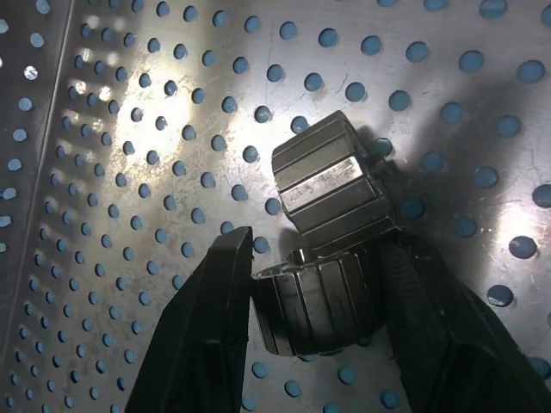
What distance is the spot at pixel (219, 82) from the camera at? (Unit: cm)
roughly 13.4 cm
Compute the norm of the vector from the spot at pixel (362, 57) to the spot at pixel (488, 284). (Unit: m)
roughly 0.081 m
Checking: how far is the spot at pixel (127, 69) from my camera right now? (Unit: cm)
roughly 15.4 cm
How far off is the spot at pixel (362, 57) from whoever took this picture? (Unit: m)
roughly 0.111 m
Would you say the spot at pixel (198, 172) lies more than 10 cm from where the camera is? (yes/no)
yes
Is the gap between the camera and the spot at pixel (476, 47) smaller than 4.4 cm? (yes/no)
no
